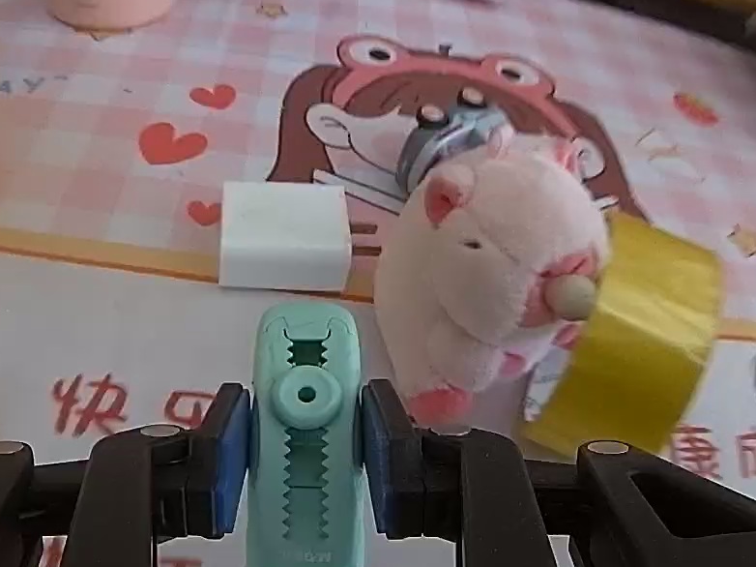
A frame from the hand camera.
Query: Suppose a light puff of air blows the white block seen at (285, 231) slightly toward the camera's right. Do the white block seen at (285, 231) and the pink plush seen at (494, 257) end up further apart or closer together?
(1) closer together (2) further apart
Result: 1
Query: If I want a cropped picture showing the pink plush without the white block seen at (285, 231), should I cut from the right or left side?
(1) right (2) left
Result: 2
